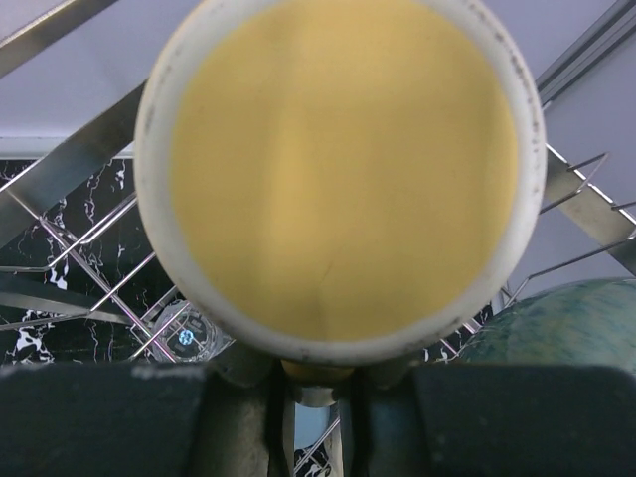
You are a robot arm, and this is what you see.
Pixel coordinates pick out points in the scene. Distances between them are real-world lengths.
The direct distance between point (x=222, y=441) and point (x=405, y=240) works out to 0.040 m.
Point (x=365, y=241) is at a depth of 0.064 m.
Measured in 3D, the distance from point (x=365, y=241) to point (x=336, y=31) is 0.036 m.
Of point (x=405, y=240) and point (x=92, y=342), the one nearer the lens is point (x=405, y=240).
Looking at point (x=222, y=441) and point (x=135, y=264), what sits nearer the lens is point (x=222, y=441).
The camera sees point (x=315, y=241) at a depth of 0.064 m.
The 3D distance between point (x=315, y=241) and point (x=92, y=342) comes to 0.516 m.
